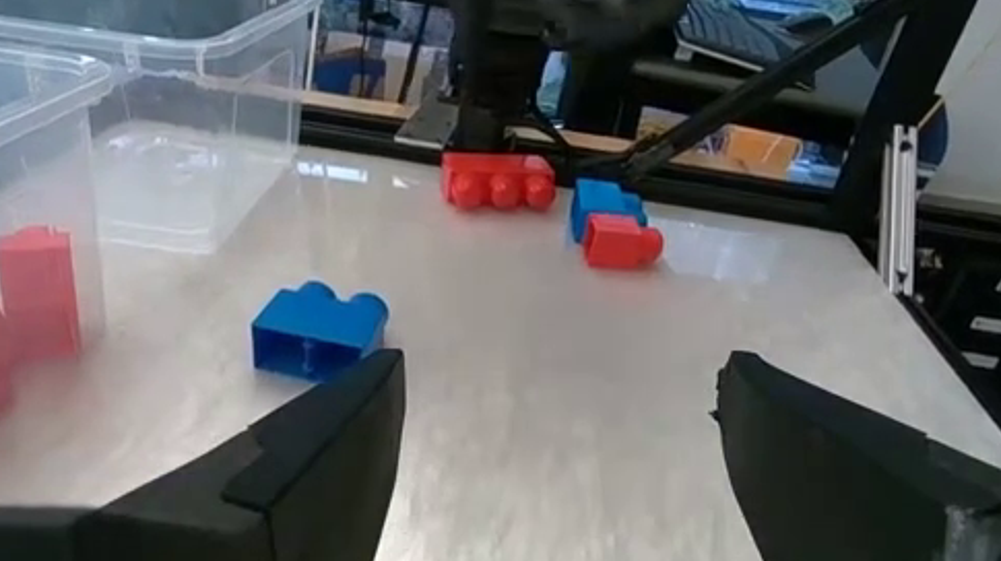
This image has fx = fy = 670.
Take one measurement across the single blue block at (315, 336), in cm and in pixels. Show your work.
True size: about 5.6 cm
Edges: (307, 378), (327, 285)
Apparent size = sqrt((327 - 307)^2 + (378 - 285)^2) = 95 px
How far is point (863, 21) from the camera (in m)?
0.539
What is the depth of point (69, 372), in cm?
34.7
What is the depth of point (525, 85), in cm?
61.0
